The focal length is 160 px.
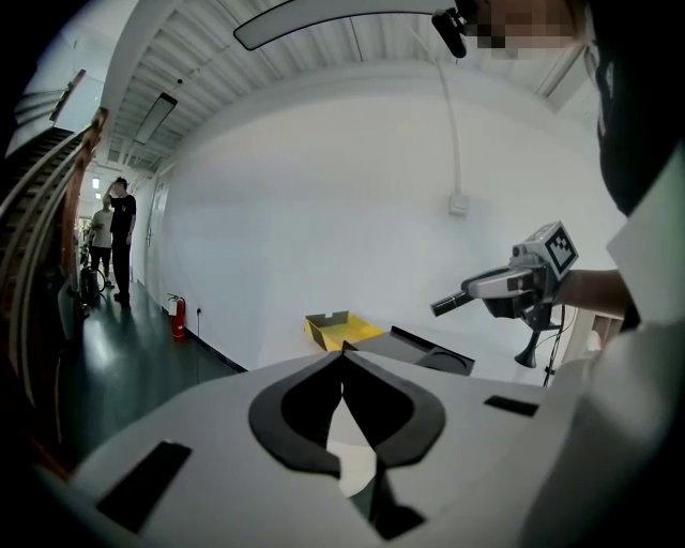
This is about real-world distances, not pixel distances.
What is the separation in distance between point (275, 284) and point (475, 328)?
1083 mm

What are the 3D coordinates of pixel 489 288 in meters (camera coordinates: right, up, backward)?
(0.221, -0.023, -0.189)

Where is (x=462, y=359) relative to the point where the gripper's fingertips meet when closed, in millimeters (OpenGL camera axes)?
(281, -150, -192)

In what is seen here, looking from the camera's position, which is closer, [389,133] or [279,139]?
[389,133]

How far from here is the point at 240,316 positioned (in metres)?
1.008

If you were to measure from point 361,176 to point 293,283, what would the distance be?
66.8cm

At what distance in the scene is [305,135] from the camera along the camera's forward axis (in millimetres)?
814

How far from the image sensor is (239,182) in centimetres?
97.5

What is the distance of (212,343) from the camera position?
1.142 m

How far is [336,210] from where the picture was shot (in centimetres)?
78.5

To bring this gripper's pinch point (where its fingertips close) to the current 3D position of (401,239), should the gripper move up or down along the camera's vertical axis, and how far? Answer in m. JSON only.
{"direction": "up", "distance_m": 0.209}

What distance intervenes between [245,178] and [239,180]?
7.0 centimetres

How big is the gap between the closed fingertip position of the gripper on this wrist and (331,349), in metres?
0.329

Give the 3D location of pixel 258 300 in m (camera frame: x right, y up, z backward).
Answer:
(-0.520, -0.172, -0.951)

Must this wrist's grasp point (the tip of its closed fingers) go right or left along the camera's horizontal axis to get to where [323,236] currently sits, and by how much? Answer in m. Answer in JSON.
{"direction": "left", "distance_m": 0.094}

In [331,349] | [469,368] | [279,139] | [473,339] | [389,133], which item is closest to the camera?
[469,368]

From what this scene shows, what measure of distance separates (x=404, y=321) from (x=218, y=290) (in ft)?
4.219

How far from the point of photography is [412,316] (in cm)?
70.3

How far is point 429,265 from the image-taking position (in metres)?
0.674

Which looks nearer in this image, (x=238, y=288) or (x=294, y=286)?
(x=294, y=286)

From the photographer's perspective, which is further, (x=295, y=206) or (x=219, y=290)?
(x=219, y=290)

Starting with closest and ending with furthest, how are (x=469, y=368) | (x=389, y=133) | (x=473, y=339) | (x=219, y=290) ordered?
(x=469, y=368), (x=473, y=339), (x=389, y=133), (x=219, y=290)

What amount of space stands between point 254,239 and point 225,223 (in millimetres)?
353

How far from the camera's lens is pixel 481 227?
594 millimetres

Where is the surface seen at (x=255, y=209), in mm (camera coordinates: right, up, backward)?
(-550, 413, -931)

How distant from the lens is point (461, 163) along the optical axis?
0.592 m

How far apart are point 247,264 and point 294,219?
438 millimetres
